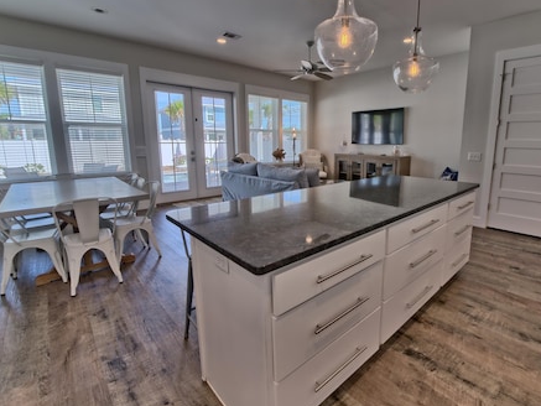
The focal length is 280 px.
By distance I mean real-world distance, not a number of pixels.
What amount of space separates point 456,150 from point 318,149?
351cm

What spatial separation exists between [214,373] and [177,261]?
71.0 inches

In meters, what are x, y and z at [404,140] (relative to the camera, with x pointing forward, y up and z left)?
(5.58, 1.34, -2.89)

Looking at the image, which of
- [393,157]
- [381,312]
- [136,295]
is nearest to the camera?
[381,312]

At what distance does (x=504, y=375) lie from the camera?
1.40 metres

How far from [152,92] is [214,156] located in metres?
1.62

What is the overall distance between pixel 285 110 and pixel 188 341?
6049 millimetres

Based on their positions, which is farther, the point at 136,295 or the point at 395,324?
the point at 136,295

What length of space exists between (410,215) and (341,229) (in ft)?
1.86

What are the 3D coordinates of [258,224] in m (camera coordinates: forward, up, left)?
(1.38, -0.10, 0.04)

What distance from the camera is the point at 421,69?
222 cm

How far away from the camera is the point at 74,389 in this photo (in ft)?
5.52

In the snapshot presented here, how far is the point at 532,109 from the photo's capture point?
2949mm

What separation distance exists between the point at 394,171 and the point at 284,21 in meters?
3.55

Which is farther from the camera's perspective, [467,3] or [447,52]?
[447,52]

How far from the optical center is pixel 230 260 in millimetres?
1132

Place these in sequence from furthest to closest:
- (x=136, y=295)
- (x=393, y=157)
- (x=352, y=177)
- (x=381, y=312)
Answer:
(x=352, y=177)
(x=393, y=157)
(x=136, y=295)
(x=381, y=312)

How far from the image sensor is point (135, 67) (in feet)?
16.3

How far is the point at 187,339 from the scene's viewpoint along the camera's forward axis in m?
1.97

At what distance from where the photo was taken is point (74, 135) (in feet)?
15.5

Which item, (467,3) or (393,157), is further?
(393,157)

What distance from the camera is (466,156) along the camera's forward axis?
3.64 metres

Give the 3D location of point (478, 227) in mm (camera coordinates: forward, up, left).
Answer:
(3602, -342, -2969)
